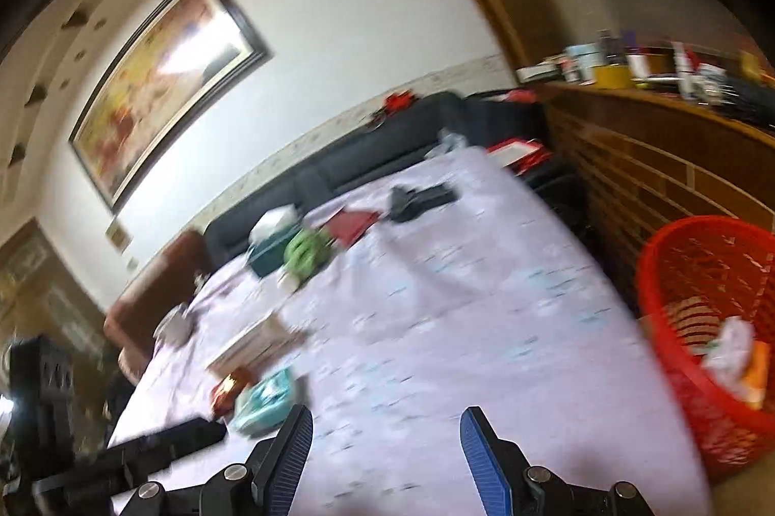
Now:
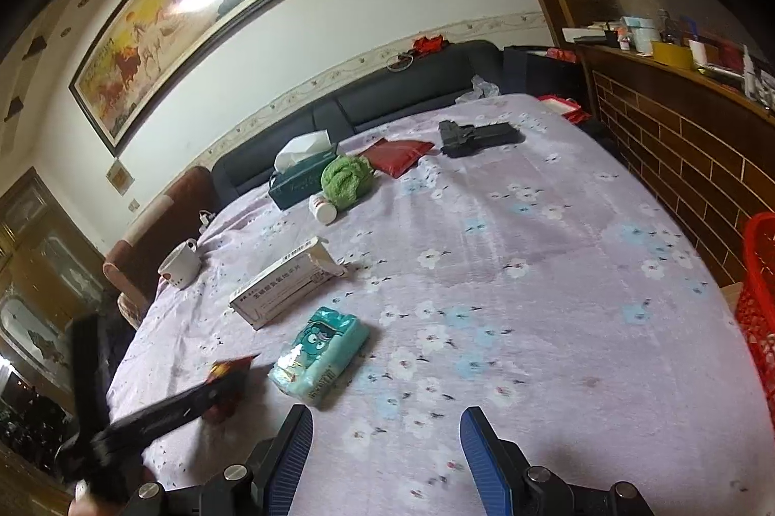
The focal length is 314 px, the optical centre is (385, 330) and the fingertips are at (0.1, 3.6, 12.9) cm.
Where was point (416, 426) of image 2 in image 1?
[334, 455]
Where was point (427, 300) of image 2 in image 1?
[353, 356]
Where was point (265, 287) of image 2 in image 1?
[236, 351]
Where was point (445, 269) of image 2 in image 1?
[370, 329]
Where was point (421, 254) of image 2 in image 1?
[355, 318]
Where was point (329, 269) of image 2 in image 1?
[283, 335]
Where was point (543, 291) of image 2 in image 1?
[441, 341]
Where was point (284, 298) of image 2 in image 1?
[251, 360]
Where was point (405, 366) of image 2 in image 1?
[330, 410]
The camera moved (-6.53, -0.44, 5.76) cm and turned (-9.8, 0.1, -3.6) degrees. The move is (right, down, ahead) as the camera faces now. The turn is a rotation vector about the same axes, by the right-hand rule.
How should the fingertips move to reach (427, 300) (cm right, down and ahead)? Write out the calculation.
Match in image 1: (353, 356)
Lens distortion: small
Without the rotation = (353, 356) rotated by (9.8, -0.1, 3.6) degrees = (353, 300)
Shift in x = 353 - 427 = -74 px
Pixels from centre = 353 - 385 = -32 px
Depth = (focal length * move right - pixels from centre * move ahead) / shift = (314 * (-6.53) - (-32) * 5.76) / (-74) = (-2050.42 - (-184.32)) / (-74) = -1866.1 / (-74) = 25.2 cm
Right of the camera = (x - centre x) * depth / focal length = (427 - 385) * 25.2 / 314 = 3.4 cm
Down from the camera = (y - centre y) * depth / focal length = (300 - 330) * 25.2 / 314 = -2.4 cm
Offset = (right, down, depth) - fingertips = (3.4, -2.4, 25.2) - (0.1, 3.6, 12.9) = (3.3, -6.0, 12.3) cm
Would the fingertips close on that exact spot? no
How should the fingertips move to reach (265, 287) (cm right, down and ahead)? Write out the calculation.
Match in image 1: (236, 351)
Lens distortion: too large to triangulate
Estimated depth: about 28.9 cm
Right of the camera: about -11.7 cm
Down from the camera: about -4.2 cm
Offset = (right, down, depth) - fingertips = (-11.7, -4.2, 28.9) - (0.1, 3.6, 12.9) = (-11.8, -7.8, 16.0) cm
Would the fingertips close on that exact spot? no
